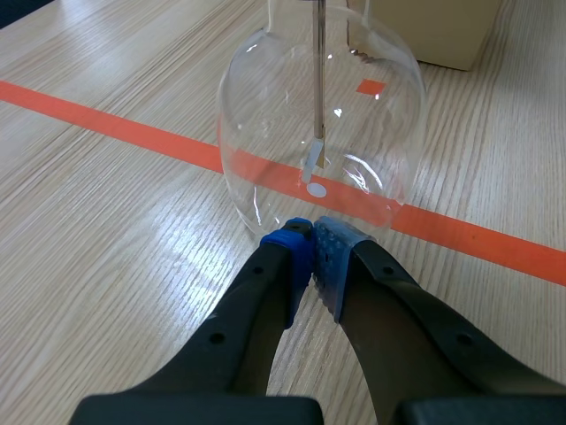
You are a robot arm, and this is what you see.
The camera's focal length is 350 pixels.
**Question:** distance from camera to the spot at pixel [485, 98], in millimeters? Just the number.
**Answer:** 248

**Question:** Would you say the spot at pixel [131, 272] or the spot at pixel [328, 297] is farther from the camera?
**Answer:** spot at pixel [131, 272]

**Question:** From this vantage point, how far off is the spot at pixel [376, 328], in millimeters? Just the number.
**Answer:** 102

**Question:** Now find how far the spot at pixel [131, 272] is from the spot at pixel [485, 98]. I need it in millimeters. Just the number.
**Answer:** 262

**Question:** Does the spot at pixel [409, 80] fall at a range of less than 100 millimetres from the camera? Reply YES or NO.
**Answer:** NO.

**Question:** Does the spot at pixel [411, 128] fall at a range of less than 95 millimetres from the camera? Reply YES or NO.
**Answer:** NO.

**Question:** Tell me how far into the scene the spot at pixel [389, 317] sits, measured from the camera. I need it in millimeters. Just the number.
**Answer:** 94

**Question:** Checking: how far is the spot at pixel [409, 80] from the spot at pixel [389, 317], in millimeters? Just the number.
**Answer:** 228

